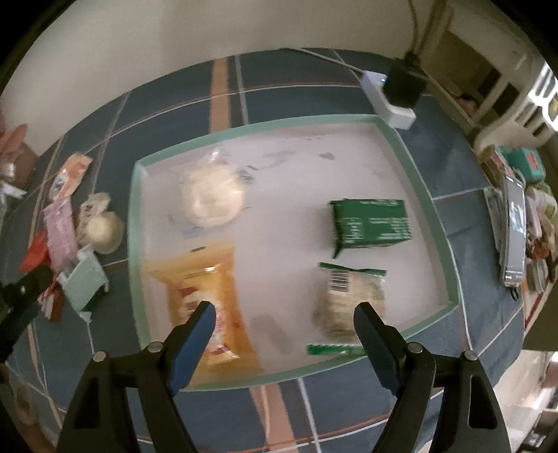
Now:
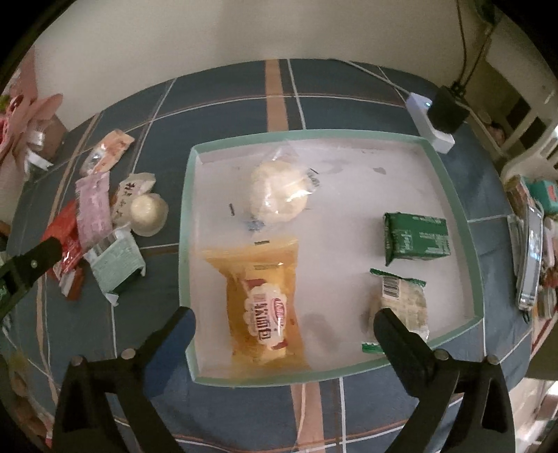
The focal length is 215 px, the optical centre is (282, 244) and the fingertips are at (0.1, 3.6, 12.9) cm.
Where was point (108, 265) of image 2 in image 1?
[77, 285]
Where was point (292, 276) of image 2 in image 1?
[230, 280]
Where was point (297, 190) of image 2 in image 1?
[227, 192]
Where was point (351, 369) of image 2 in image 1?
[308, 369]
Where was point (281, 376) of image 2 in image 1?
[237, 379]
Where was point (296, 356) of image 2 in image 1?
[246, 359]
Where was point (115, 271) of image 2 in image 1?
[83, 290]
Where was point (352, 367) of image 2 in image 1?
[309, 367]
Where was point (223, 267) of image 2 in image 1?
[164, 278]
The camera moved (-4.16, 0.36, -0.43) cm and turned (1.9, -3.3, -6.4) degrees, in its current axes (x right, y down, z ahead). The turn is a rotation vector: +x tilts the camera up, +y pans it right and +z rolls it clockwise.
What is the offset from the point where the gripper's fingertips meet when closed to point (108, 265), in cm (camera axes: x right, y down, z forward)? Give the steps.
Same point in image 1: (77, 285)
Lens distortion: too large to triangulate
Estimated depth ~ 16.0 cm
Right of the camera ~ -17.1 cm
Down from the camera ~ 2.1 cm
From the fingertips = (right, down, depth) - fingertips = (-17.1, 2.1, 16.0) - (0.1, 3.6, 12.9) = (-17.2, -1.5, 3.1) cm
Between the fingers? no
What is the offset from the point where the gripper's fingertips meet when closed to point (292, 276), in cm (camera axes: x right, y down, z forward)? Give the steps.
Same point in image 1: (230, 280)
Lens distortion: small
Corrected for the turn = (230, 280) rotated by (-1.9, 3.3, 6.4) degrees = (239, 282)
Parallax in x = 239 - 292 = -53 px
Pixels from centre = 239 - 282 = -43 px
Depth = (focal length * move right - pixels from centre * move ahead) / parallax = (215 * (-4.16) - (-43) * (-0.43)) / (-53) = (-894.4 - 18.49) / (-53) = -912.89 / (-53) = 17.2 cm
Right of the camera = (x - centre x) * depth / focal length = (292 - 282) * 17.2 / 215 = 0.8 cm
Down from the camera = (y - centre y) * depth / focal length = (276 - 244) * 17.2 / 215 = 2.6 cm
From the fingertips = (right, down, depth) - fingertips = (0.8, 2.6, 17.2) - (0.1, 3.6, 12.9) = (0.7, -1.0, 4.3) cm
Between the fingers? no
